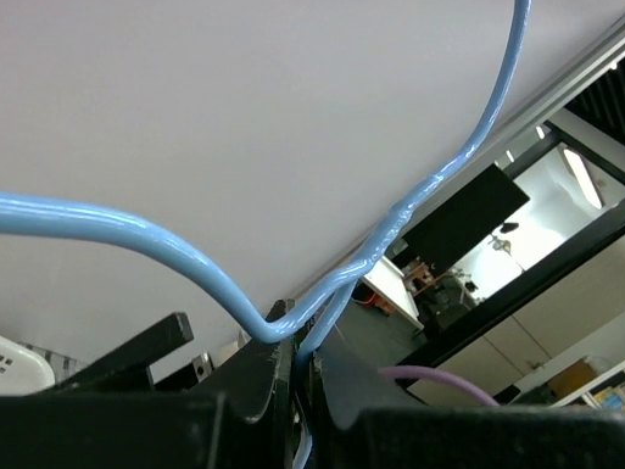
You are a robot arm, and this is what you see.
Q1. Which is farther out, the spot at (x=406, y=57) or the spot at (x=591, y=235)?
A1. spot at (x=591, y=235)

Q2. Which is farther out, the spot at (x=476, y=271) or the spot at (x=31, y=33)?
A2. spot at (x=476, y=271)

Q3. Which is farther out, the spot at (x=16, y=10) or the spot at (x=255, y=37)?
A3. spot at (x=255, y=37)

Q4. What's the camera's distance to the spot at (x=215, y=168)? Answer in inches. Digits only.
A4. 23.4

